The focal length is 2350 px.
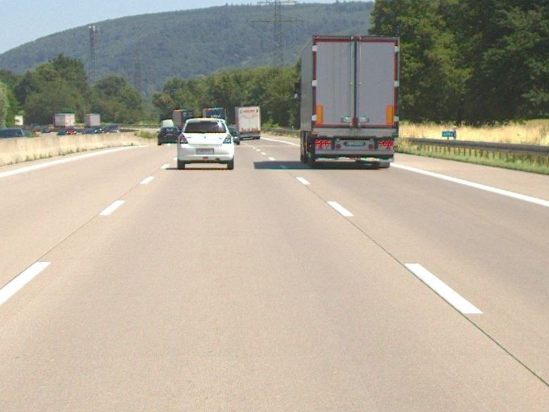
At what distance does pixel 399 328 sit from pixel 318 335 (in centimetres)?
87

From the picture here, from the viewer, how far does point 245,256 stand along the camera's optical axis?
25.0 meters

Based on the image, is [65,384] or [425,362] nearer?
[65,384]

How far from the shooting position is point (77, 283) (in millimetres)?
20594

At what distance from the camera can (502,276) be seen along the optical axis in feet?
72.2

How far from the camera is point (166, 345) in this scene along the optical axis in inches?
608

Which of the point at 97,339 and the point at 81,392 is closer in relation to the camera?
the point at 81,392

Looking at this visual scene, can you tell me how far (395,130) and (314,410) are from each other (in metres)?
57.0

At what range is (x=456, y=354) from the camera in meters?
15.0

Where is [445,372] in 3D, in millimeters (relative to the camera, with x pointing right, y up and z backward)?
(1008, -975, -13898)

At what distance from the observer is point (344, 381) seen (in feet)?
44.0

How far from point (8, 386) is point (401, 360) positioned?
8.82 ft

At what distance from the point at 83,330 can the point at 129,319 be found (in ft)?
2.76

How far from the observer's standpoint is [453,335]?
16.1m

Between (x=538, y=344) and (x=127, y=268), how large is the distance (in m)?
8.04

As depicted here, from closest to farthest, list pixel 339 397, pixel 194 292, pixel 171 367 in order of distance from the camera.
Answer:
1. pixel 339 397
2. pixel 171 367
3. pixel 194 292

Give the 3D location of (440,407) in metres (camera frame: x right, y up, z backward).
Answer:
(0.86, -1.04, -12.24)

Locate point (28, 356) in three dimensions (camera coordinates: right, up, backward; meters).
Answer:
(-1.54, -0.93, -14.66)

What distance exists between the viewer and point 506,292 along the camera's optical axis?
2006 centimetres

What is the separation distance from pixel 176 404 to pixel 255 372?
1.49m

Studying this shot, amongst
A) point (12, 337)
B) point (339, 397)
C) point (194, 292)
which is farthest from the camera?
point (194, 292)

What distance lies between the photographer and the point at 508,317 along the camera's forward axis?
17599 millimetres
